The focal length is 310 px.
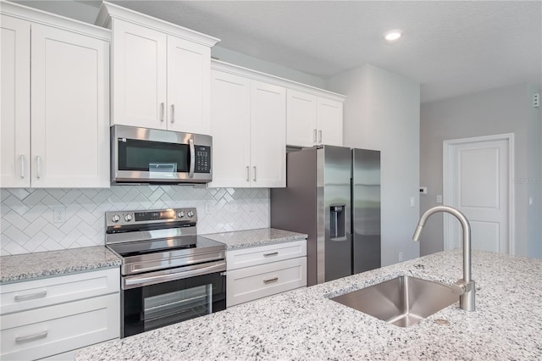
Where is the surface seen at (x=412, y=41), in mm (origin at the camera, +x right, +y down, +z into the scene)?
(1292, -1261, 2865)

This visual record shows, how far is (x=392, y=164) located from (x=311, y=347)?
3.14 metres

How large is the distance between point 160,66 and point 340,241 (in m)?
2.02

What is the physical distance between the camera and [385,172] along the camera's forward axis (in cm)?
358

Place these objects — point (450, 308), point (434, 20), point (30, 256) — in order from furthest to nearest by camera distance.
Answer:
point (434, 20) > point (30, 256) > point (450, 308)

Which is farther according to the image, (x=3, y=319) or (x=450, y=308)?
(x=3, y=319)

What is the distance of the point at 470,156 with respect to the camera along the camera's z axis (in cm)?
462

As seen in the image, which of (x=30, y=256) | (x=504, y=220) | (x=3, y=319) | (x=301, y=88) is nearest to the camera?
(x=3, y=319)

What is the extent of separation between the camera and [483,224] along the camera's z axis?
4488mm

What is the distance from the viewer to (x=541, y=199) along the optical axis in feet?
14.1

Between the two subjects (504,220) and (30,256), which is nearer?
(30,256)

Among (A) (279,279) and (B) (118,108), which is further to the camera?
(A) (279,279)

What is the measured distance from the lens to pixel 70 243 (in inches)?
85.6

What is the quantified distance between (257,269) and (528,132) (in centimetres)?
396

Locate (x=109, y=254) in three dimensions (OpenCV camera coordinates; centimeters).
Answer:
(-101, 47, 198)

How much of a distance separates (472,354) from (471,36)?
284 cm

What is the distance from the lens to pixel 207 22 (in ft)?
8.38

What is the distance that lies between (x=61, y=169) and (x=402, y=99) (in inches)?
140

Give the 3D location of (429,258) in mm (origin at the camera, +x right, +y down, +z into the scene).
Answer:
(986, 481, 1954)

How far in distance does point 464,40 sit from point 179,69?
2.50 metres

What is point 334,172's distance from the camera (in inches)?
107

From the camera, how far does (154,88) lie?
221cm

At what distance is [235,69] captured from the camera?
107 inches
